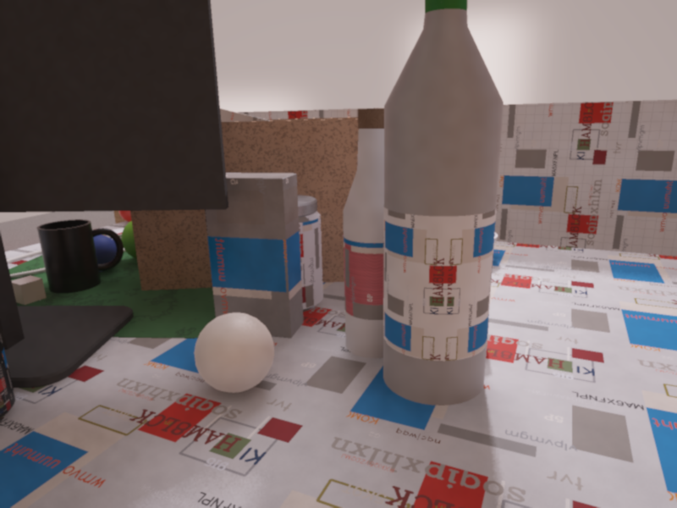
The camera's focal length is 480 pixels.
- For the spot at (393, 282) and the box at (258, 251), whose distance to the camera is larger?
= box at (258, 251)
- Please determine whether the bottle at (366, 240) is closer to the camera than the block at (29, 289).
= Yes.
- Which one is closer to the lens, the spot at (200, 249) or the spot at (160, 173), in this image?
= spot at (160, 173)
